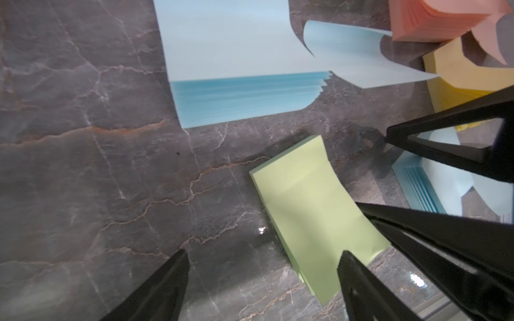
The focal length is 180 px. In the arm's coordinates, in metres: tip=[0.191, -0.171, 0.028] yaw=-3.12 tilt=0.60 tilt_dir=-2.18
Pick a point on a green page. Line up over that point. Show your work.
Green page: at (322, 225)
Where the gripper would land: (249, 244)
Gap right in the picture ≈ 0.038 m
Gap up in the picture ≈ 0.013 m
Picture right, in the arm's axes = (cos(yaw), sin(yaw)) = (cos(-3.12), sin(-3.12)) = (-1.000, -0.022)
Picture up, in the arm's axes = (-sin(yaw), cos(yaw)) = (0.022, -1.000)
Move = gap right × picture right + gap up × picture up = 0.038 × (-1.000, -0.022) + 0.013 × (0.022, -1.000) = (-0.038, -0.014) m
Goal = tip + move = (0.191, -0.171) + (-0.038, -0.014) = (0.153, -0.185) m
Distance to move = √((-0.038)² + (-0.014)²) = 0.040 m
Lined up already (within 0.02 m)? 0.040 ≥ 0.02, so no
